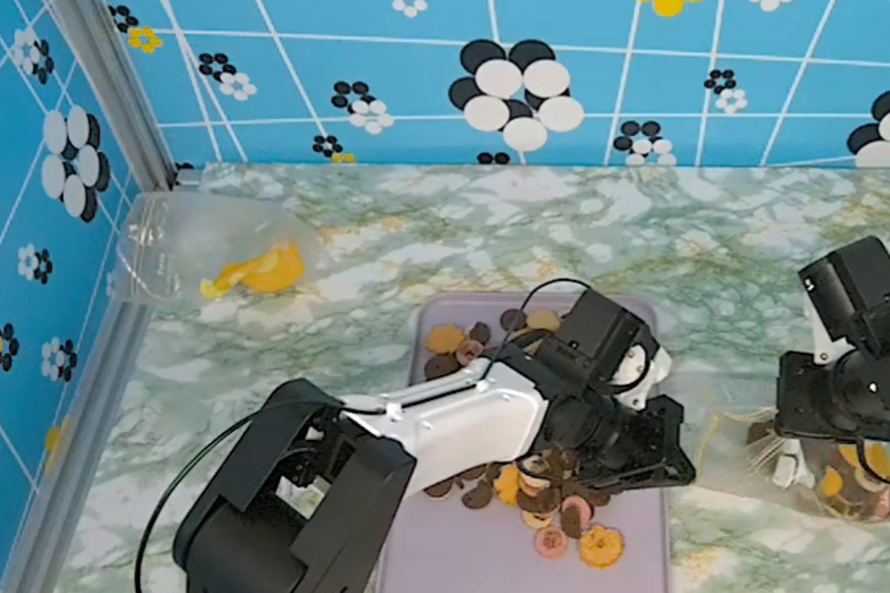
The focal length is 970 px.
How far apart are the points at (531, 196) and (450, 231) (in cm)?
11.3
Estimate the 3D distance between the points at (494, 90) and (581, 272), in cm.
24.7
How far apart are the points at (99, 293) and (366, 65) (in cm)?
41.0
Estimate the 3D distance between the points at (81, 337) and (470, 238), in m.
0.455
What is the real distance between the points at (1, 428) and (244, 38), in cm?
48.3
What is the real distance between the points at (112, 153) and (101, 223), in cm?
9.0
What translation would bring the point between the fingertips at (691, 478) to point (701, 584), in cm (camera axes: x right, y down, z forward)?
0.8, 9.6, -1.0
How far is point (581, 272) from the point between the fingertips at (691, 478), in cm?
30.8
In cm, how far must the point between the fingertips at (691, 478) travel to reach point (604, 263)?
31.9
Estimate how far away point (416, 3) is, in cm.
108.8
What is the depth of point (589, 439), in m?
0.807
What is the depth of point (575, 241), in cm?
116.9
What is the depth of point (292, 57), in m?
1.140
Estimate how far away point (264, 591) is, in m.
0.507
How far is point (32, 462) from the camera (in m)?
1.011
